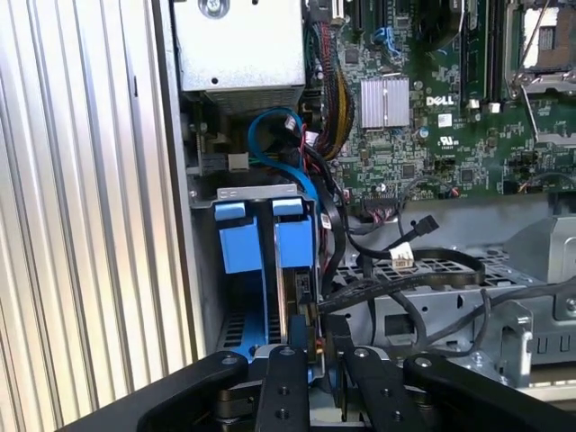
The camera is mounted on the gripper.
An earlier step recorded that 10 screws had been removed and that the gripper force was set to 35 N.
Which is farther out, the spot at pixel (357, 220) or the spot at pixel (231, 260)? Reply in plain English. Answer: The spot at pixel (357, 220), it's more distant.
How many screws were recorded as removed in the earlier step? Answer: 10 screws
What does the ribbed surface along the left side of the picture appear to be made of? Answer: It appears to be made of silvery metal.
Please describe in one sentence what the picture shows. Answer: The picture shows black gripper fingers over the open interior of a Dell computer, with a circuit board, cables and blue plastic parts visible beside a ribbed silvery surface.
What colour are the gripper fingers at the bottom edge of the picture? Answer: Black
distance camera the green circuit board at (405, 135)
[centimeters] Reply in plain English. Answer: Roughly 33.0 cm.
